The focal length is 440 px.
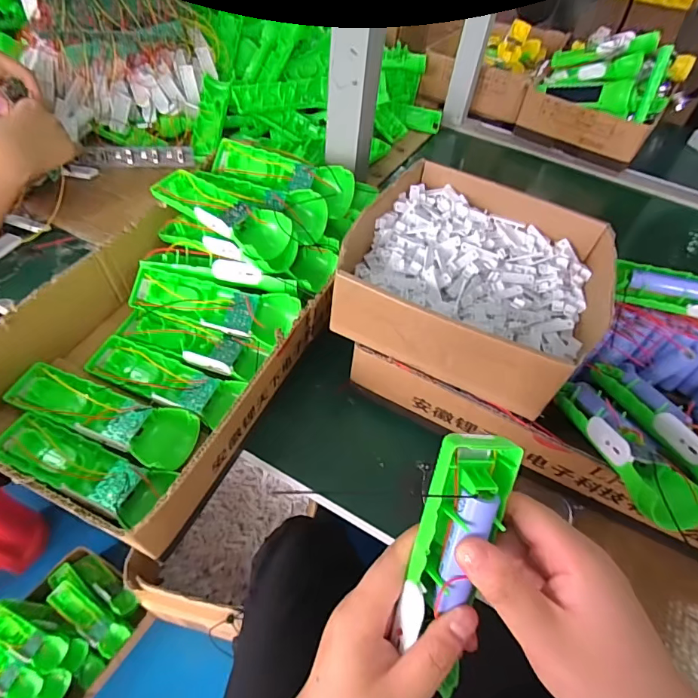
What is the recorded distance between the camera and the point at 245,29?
0.776 metres

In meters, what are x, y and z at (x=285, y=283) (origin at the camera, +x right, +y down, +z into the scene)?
(-0.062, -0.064, 0.431)

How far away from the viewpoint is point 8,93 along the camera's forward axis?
1.909ft

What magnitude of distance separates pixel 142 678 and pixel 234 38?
1145 mm

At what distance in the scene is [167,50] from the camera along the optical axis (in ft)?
2.250

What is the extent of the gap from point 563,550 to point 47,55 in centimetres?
85.4

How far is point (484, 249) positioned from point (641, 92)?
22.61 inches

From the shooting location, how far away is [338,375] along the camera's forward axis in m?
0.449

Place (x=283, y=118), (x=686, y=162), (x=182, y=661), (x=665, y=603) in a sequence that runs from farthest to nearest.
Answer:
(x=686, y=162) > (x=182, y=661) > (x=283, y=118) > (x=665, y=603)

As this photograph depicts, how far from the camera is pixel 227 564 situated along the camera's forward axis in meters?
0.926

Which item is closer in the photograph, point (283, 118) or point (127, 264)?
point (127, 264)

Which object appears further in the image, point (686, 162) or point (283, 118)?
point (686, 162)

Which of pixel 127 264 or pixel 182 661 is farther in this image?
pixel 182 661

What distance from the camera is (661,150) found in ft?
3.150

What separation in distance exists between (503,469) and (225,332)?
0.950 feet

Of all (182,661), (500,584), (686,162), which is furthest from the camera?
(686,162)

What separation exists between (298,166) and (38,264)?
33.4 cm

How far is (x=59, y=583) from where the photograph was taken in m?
0.875

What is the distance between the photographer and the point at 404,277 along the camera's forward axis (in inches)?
14.96

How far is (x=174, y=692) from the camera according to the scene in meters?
0.790

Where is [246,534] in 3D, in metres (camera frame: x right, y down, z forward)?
(-0.226, 0.410, 0.979)

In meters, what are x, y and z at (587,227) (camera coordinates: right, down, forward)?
(0.224, -0.114, 0.415)

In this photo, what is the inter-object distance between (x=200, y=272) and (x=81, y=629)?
2.579 ft
